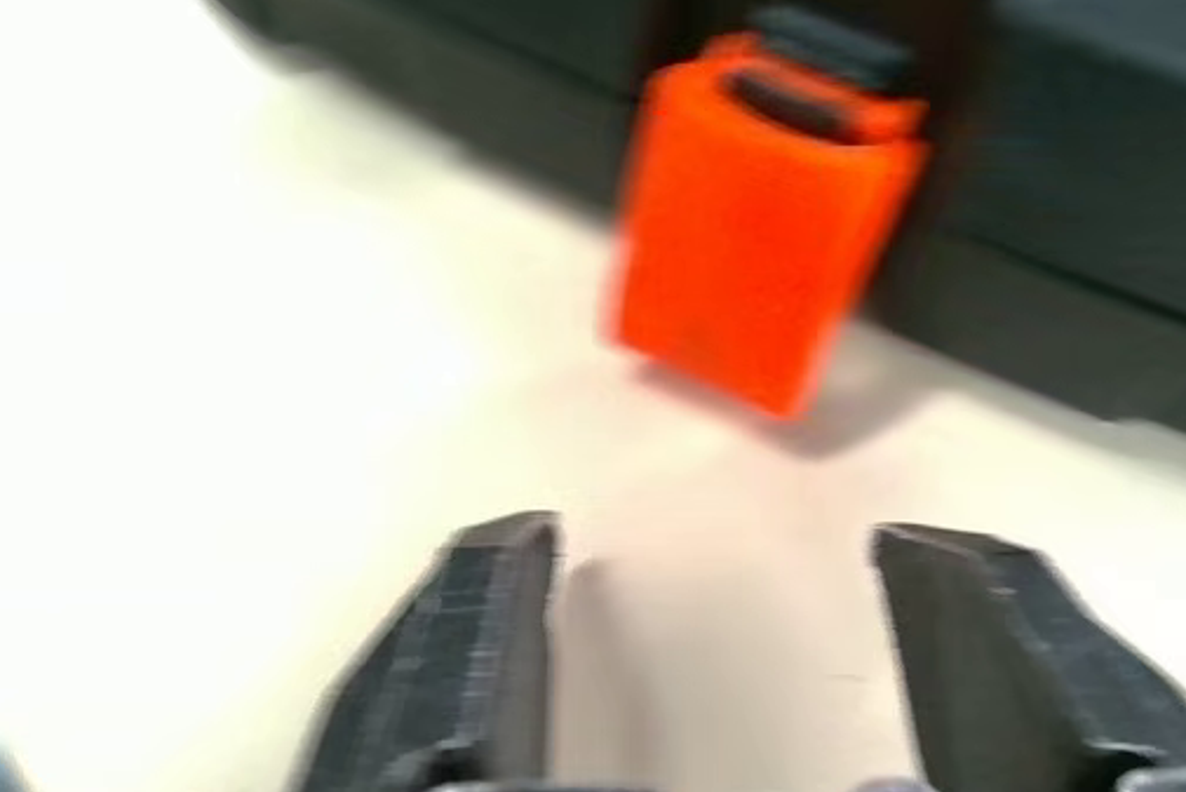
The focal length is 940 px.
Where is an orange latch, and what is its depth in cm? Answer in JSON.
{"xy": [764, 219], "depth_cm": 11.0}
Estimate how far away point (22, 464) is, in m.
0.126
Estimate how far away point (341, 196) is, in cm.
15.1
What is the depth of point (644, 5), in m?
0.108
